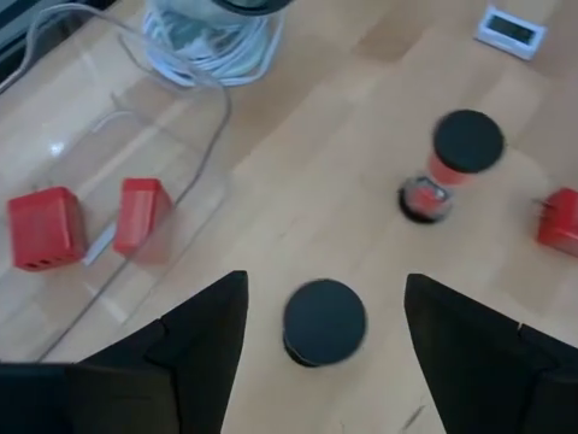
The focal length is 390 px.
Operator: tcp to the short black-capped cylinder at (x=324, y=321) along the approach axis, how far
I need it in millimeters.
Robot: I'd say 83 millimeters.
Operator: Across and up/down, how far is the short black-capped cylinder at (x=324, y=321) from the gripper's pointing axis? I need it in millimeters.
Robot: It's 9 millimeters right and 68 millimeters down.
